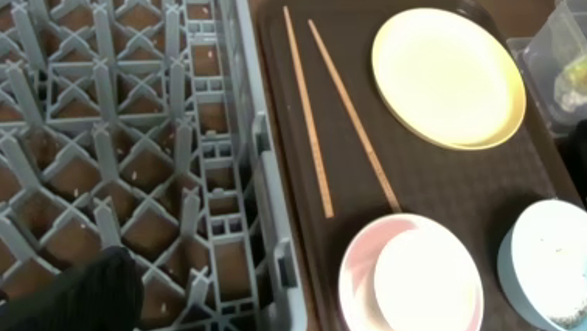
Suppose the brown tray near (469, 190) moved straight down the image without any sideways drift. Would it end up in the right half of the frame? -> yes
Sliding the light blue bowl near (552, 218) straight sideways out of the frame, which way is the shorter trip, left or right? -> right
